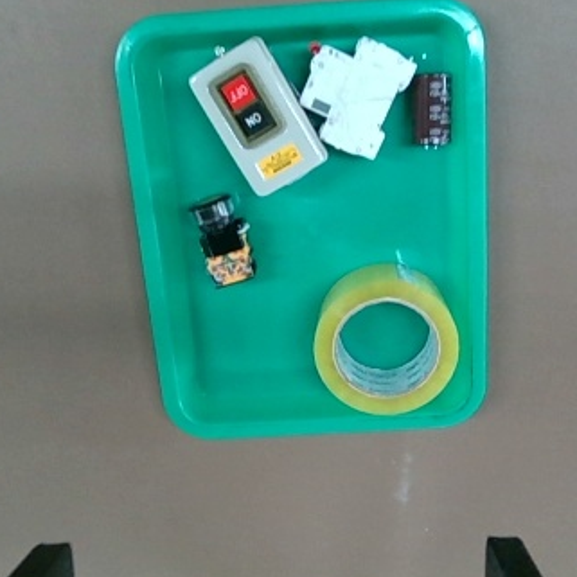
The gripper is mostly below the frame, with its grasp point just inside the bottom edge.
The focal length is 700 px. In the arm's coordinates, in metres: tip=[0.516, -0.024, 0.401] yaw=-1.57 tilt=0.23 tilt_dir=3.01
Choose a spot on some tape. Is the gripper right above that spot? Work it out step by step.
Tape: at (403, 389)
Where the gripper would land: (328, 211)
Error right in the picture ≈ 0.057 m
Error up in the picture ≈ -0.134 m
Picture right, in the arm's axes = (cos(yaw), sin(yaw)) = (cos(-1.57), sin(-1.57)) = (0.001, -1.000)
Picture up, in the arm's axes = (-sin(yaw), cos(yaw)) = (1.000, 0.001)
Move = error right × picture right + error up × picture up = 0.057 × (0.001, -1.000) + (-0.134) × (1.000, 0.001) = (-0.134, -0.057) m
New position = tip + move = (0.516, -0.024) + (-0.134, -0.057) = (0.382, -0.081) m
Distance to move = √((-0.134)² + (-0.057)²) = 0.146 m
Lined up (within 0.02 m)? 0.146 ≥ 0.02, so no
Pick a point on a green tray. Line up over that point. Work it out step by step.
Green tray: at (232, 346)
Where the gripper would land: (328, 211)
Error right in the picture ≈ -0.083 m
Error up in the picture ≈ -0.113 m
Picture right, in the arm's axes = (cos(yaw), sin(yaw)) = (cos(-1.57), sin(-1.57)) = (0.001, -1.000)
Picture up, in the arm's axes = (-sin(yaw), cos(yaw)) = (1.000, 0.001)
Move = error right × picture right + error up × picture up = -0.083 × (0.001, -1.000) + (-0.113) × (1.000, 0.001) = (-0.113, 0.083) m
New position = tip + move = (0.516, -0.024) + (-0.113, 0.083) = (0.403, 0.059) m
Distance to move = √((-0.113)² + 0.083²) = 0.140 m
Lined up before the move (within 0.02 m)? 0.140 ≥ 0.02, so no
